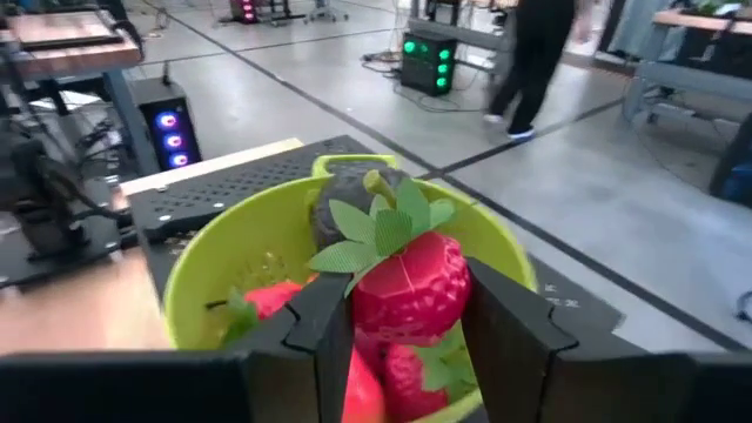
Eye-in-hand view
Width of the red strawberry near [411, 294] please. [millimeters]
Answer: 30 mm
